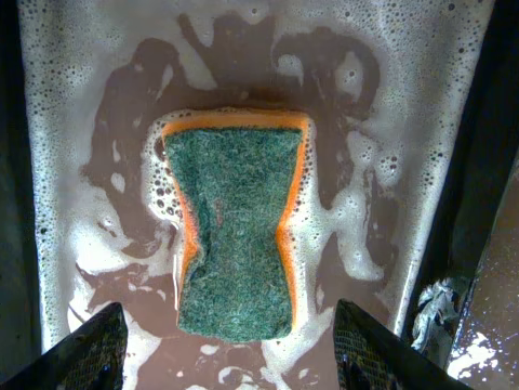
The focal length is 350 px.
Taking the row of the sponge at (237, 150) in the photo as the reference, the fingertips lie below it.
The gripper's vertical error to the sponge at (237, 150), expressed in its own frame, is 1.2 in up.
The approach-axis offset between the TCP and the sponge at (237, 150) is 2.0 in.
